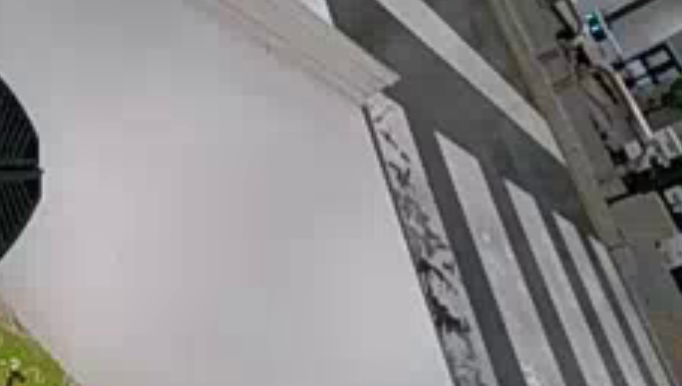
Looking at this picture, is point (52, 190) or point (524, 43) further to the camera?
point (524, 43)

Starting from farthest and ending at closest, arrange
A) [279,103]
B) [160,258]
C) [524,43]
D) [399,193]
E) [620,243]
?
[524,43]
[620,243]
[399,193]
[279,103]
[160,258]

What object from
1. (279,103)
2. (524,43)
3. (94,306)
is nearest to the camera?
(94,306)

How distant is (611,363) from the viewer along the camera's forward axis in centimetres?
437.8

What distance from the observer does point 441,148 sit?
3474mm

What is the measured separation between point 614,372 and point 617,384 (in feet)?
0.400

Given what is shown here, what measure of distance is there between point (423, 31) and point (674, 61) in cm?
1068.8

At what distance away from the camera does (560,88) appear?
23.839 ft

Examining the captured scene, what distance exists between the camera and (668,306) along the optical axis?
6.942 meters

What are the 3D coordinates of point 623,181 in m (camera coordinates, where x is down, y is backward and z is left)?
(-0.131, -6.844, -2.717)

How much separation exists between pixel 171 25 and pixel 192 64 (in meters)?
0.030

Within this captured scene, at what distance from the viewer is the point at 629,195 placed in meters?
6.535

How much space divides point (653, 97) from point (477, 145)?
1083.3cm

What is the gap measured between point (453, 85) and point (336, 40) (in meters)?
3.869

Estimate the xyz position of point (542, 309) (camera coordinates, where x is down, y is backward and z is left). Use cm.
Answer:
(61.3, -366.9, -104.3)

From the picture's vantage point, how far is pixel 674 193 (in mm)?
8489

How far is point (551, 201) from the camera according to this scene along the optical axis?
5.159m

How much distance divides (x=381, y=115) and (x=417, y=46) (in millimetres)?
1229

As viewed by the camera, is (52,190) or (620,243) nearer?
(52,190)

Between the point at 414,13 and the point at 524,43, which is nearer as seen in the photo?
the point at 414,13

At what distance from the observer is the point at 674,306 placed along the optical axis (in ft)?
23.684

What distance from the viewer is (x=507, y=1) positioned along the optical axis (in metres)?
7.733

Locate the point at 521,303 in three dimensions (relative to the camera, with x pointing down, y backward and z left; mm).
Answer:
(545, -3427, -875)
